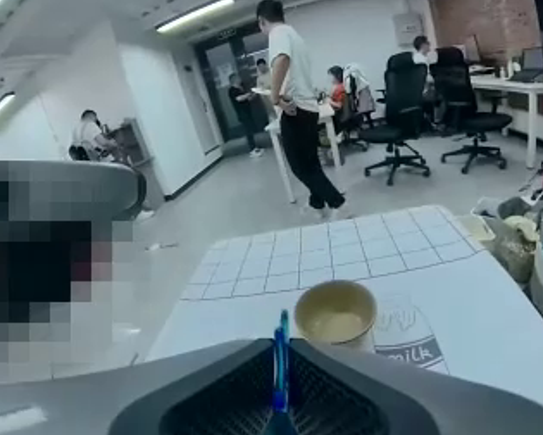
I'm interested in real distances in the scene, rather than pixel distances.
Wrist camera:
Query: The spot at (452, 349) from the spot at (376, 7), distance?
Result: About 5.52 m, straight-line.
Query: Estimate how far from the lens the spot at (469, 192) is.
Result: Around 1.65 m.
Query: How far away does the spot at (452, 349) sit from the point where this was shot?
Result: About 0.28 m from the camera.
